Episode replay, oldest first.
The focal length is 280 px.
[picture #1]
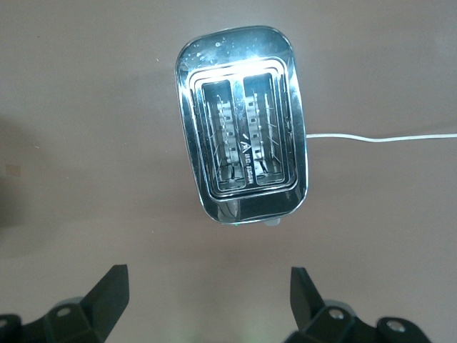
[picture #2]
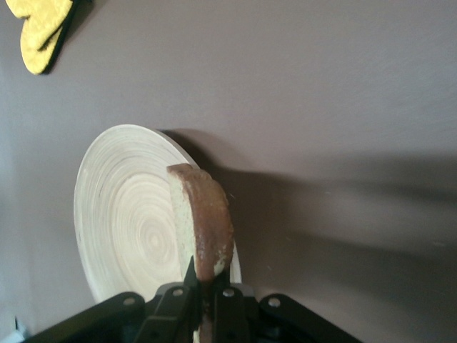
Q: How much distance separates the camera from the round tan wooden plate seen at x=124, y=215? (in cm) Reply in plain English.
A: Roughly 37.5cm from the viewpoint.
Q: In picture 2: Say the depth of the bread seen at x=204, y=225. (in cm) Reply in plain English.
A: The camera is 12.9cm from the bread seen at x=204, y=225.
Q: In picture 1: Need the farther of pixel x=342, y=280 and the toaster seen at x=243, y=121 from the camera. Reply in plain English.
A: That's pixel x=342, y=280.
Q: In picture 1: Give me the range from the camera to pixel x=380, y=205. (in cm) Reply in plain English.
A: Maybe 56.7cm.
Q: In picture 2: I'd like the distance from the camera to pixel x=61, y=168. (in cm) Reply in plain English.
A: 51.3cm from the camera.
